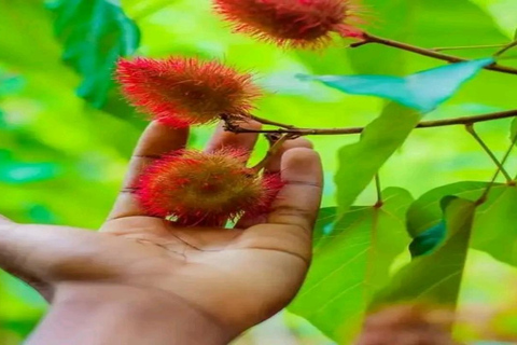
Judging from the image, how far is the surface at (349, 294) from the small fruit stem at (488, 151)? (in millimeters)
96 millimetres

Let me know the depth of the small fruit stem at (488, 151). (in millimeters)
516 millimetres

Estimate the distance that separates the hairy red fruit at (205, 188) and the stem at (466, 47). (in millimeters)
131 millimetres

